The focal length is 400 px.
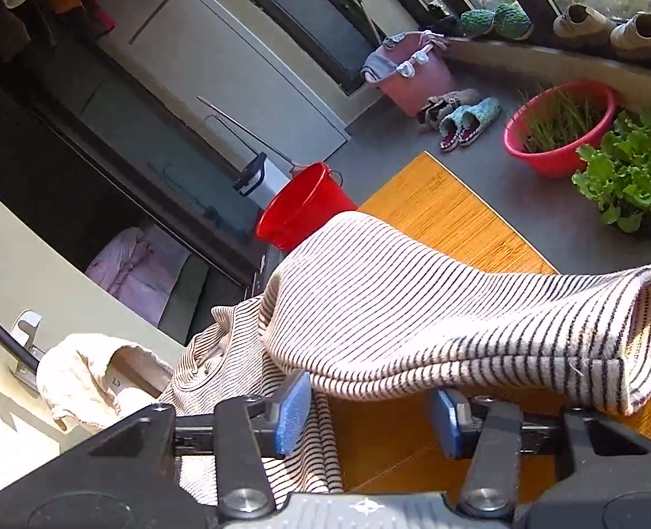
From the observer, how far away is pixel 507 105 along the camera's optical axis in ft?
4.43

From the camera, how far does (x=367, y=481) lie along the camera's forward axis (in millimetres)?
193

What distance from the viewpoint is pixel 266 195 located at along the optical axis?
2.12m

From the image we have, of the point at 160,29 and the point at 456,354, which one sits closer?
the point at 456,354

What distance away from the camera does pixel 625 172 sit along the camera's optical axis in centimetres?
62.4

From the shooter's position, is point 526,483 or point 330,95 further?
point 330,95

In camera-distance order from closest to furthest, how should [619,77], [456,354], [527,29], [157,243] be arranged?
[456,354], [619,77], [527,29], [157,243]

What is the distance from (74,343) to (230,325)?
14.24 inches

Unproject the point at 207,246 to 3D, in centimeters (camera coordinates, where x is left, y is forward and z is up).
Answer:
(55.3, 187.0, 8.8)

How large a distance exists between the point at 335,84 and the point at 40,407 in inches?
91.67

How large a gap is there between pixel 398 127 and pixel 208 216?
1057mm

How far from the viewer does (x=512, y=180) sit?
110.2 centimetres

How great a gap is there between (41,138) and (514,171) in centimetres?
192.7

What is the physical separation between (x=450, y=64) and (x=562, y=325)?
2.10 m

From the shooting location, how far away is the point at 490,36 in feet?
4.48

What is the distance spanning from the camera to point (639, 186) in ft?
1.96

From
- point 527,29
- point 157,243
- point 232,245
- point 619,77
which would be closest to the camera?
point 619,77

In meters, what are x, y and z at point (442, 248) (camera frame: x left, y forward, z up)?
(-0.079, 0.273, 0.011)

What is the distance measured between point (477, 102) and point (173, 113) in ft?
6.10

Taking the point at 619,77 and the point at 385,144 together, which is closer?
the point at 619,77

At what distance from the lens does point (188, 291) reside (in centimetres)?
238.7

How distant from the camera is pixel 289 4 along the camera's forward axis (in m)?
2.11

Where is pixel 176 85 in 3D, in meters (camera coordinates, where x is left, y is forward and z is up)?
(0.951, 2.276, 1.120)
